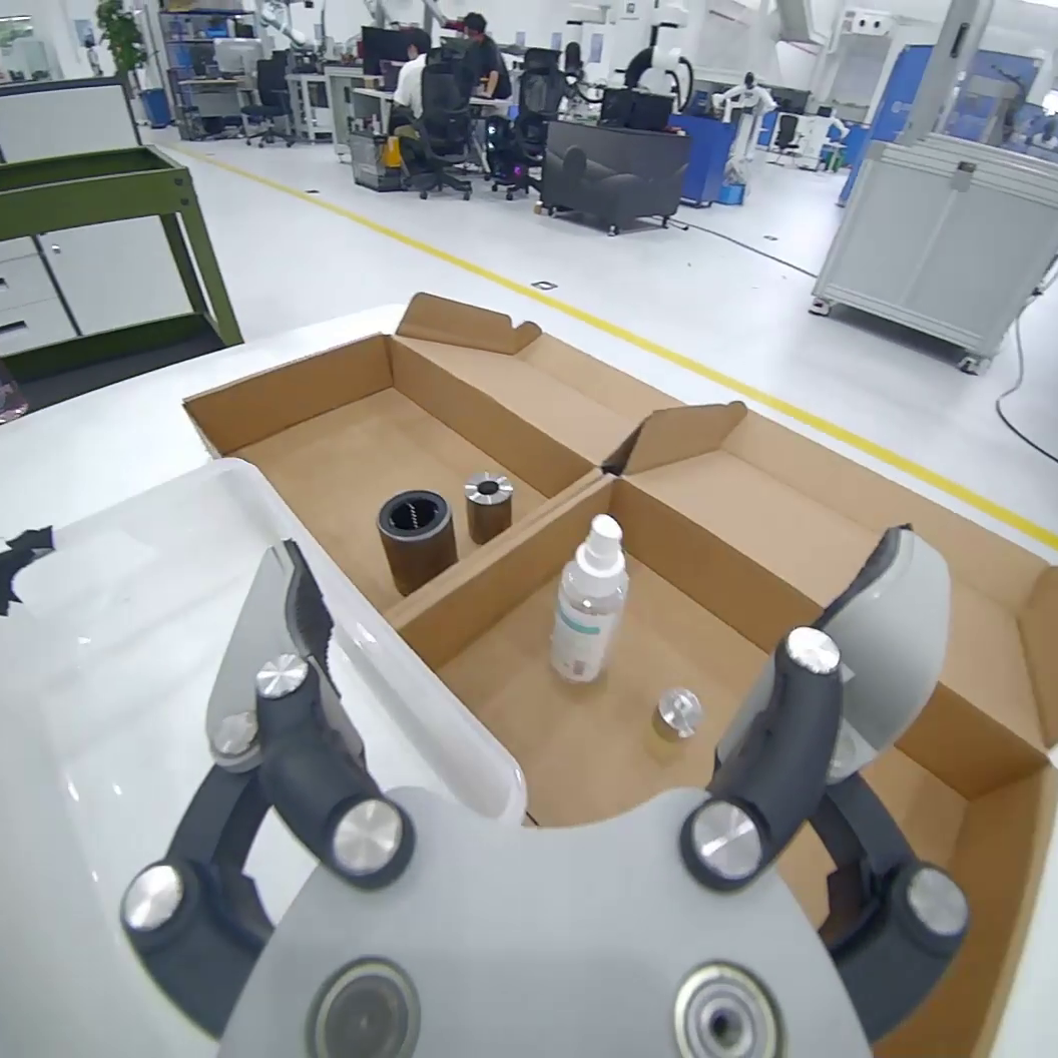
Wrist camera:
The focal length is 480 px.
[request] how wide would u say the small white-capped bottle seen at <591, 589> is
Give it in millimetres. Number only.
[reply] 38
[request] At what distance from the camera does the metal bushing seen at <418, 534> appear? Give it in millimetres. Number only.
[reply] 321
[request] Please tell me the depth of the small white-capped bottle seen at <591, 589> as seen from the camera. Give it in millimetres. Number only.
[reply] 259
